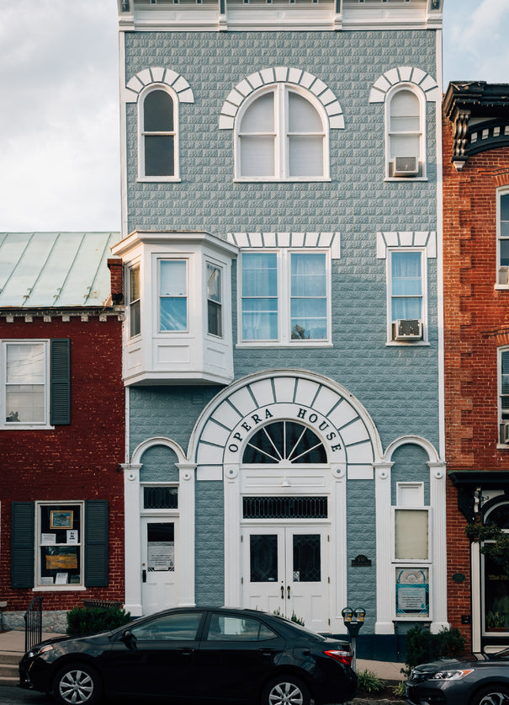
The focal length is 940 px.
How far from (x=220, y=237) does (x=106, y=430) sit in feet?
14.9

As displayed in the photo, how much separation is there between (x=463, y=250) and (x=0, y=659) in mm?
11658

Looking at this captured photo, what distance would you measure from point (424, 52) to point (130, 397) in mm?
9449

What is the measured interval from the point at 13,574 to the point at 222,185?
887 centimetres

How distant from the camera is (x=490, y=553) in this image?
56.2 ft

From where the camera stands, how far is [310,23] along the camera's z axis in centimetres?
1968

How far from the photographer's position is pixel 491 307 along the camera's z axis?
62.9 ft

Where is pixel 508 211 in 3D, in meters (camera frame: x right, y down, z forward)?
(5.30, -2.93, 19.52)

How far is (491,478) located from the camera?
1858 cm

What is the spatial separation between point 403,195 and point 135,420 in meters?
7.19

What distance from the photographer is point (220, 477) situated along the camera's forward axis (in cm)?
1890

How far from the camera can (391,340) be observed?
19.1 metres

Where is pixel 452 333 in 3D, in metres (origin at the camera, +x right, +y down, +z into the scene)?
(4.03, -0.40, 19.14)

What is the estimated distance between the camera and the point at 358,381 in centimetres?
1909

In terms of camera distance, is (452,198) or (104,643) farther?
(452,198)

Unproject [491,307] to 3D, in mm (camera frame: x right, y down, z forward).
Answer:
(4853, -912, 19172)

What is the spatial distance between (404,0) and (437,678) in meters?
13.7

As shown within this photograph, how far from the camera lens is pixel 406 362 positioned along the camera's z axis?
19132 millimetres

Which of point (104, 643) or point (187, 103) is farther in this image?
point (187, 103)

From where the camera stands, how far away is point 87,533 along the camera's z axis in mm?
18761
